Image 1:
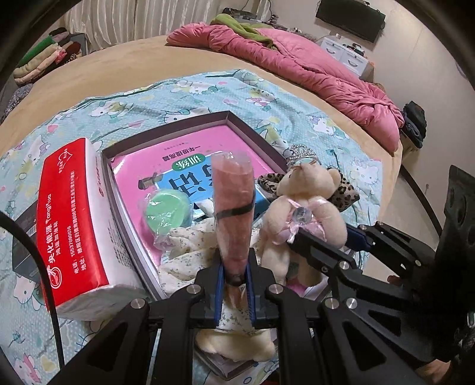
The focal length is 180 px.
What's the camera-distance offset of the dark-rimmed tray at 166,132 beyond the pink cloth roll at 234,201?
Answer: 0.174m
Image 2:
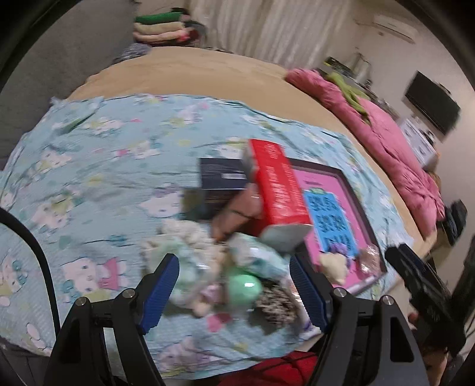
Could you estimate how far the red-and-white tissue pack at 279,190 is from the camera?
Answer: 0.248m
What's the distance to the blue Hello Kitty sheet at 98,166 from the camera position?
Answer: 0.279m
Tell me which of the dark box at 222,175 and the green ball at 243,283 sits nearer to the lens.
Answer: The green ball
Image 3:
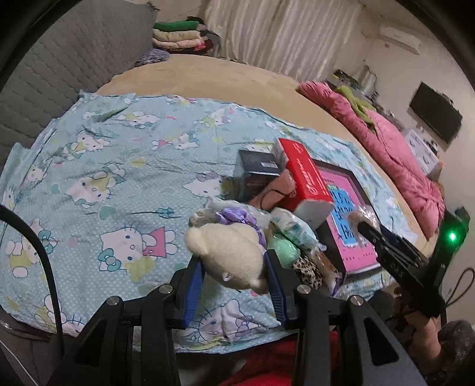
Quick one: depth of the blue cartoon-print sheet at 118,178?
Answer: 0.287m
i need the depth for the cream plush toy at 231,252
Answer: 0.105m
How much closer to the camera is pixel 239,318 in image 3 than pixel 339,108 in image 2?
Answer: 0.588m
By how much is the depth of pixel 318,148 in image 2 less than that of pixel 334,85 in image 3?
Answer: 1.696m
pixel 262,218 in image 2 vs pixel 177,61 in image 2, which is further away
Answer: Pixel 177,61 in image 2
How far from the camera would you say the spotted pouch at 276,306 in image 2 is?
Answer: 0.204m
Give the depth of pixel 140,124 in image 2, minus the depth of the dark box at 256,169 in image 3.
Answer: 0.074m
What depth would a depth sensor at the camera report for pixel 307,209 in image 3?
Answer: 0.274m
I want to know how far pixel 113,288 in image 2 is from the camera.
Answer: 0.185m
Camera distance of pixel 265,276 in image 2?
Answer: 0.210m
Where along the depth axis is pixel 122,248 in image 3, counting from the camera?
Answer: 0.221m
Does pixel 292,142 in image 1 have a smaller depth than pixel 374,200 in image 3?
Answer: Yes
